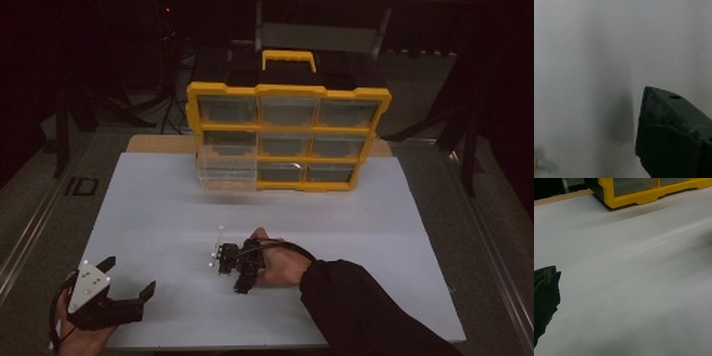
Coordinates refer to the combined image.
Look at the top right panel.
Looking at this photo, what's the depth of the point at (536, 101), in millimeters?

About 107 mm.

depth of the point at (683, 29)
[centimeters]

About 12.0 cm.

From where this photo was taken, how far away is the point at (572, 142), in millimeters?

About 112 mm.

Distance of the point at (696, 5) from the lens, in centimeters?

About 12.0 cm.

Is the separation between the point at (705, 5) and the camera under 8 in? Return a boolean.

True

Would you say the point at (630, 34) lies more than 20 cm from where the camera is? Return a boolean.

False

